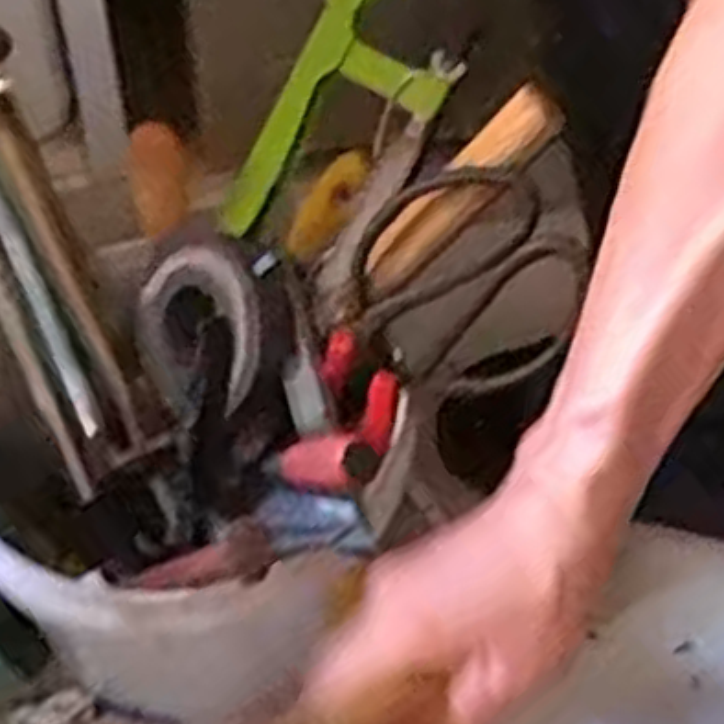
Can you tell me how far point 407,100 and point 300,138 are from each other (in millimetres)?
74

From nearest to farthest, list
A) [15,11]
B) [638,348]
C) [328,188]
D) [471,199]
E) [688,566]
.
[638,348] < [471,199] < [328,188] < [688,566] < [15,11]

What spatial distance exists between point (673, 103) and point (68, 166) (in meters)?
0.499

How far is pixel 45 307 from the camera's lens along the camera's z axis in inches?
24.84

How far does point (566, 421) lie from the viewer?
1.503 ft

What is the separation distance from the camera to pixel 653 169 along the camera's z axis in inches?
17.26

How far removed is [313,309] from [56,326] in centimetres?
13.9

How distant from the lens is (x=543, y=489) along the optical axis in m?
0.458

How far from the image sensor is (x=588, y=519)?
1.467 ft

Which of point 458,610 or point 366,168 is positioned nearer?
point 458,610

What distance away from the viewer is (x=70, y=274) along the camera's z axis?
0.653 m

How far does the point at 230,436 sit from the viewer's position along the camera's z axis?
61.0 centimetres

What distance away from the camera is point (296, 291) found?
618 millimetres

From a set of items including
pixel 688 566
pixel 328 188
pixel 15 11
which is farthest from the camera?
pixel 15 11

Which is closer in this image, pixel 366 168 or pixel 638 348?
pixel 638 348

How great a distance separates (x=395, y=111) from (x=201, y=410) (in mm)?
182

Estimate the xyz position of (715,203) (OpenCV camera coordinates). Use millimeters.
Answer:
(127, -57, 420)

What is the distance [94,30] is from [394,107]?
35.8cm

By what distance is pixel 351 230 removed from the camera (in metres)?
0.601

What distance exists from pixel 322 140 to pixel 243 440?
163 millimetres

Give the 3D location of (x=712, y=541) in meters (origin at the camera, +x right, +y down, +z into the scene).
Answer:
(0.216, 0.110, 0.729)

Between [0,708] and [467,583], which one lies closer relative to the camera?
[467,583]

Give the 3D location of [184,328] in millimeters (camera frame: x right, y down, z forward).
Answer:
(-90, -18, 610)
